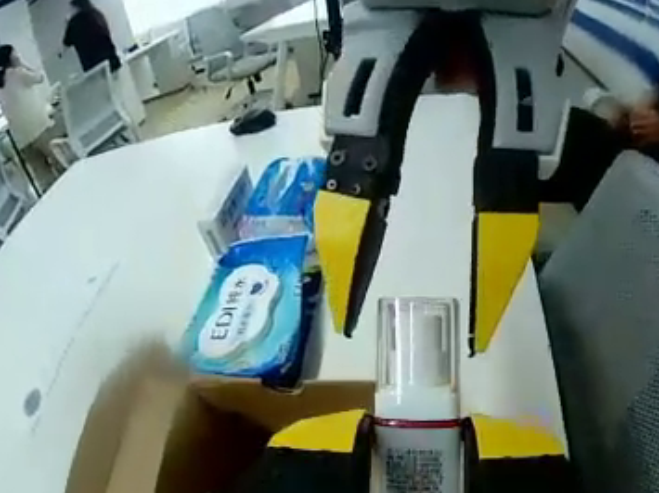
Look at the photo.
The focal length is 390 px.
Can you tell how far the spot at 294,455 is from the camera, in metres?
0.084 metres

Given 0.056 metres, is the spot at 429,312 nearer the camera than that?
No

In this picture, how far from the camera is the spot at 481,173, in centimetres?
12.0 centimetres

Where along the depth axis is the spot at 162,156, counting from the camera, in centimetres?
80.6 centimetres

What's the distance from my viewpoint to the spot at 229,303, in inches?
14.4 inches

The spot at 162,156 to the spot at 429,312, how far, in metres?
0.827 metres

